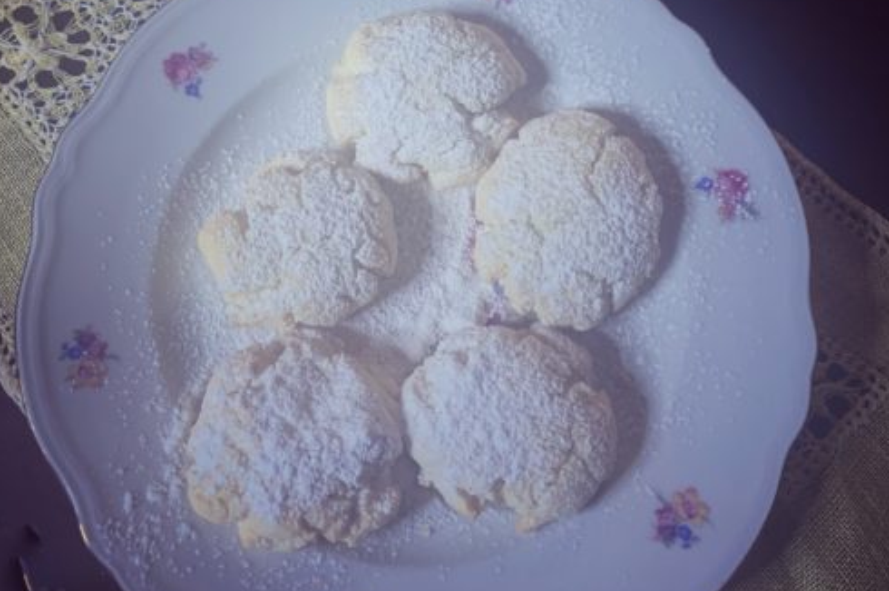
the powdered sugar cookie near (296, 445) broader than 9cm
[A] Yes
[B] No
[B]
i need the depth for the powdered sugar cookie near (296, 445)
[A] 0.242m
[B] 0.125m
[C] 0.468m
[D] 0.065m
[C]
